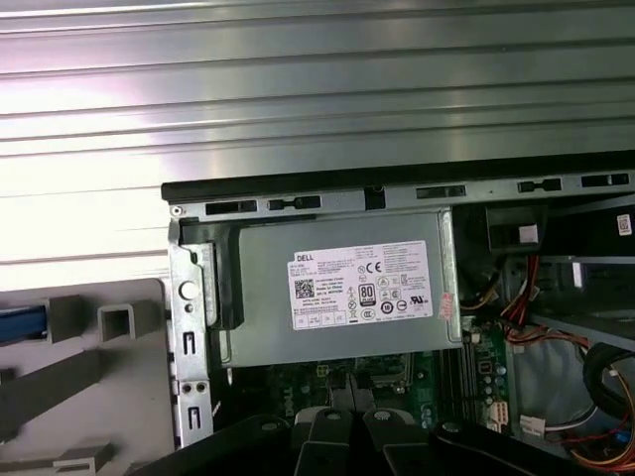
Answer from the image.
Measured in 3D, the distance from the disk seen at (x=20, y=323) to pixel (x=153, y=404) is 13.2 cm.
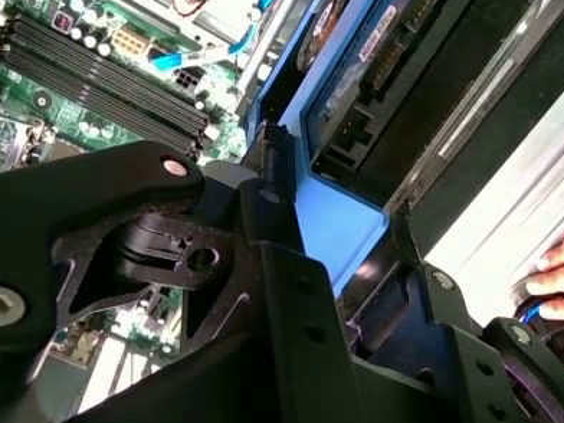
Measured in 3D, the distance from pixel (x=176, y=91) to pixel (x=334, y=158) is 24.6 cm.
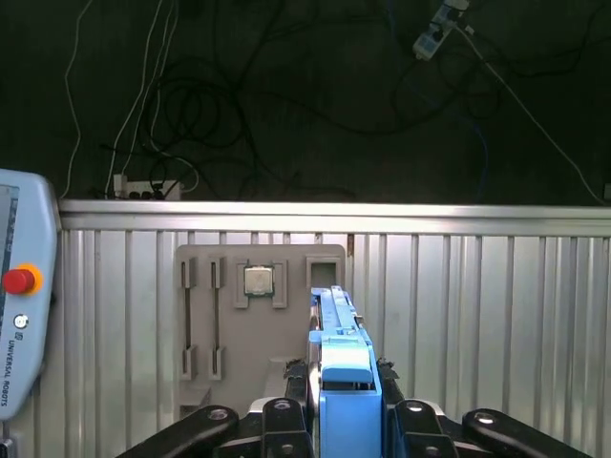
Measured in 3D, the distance from the disk seen at (x=336, y=320) to pixel (x=59, y=174) is 146.9 cm.
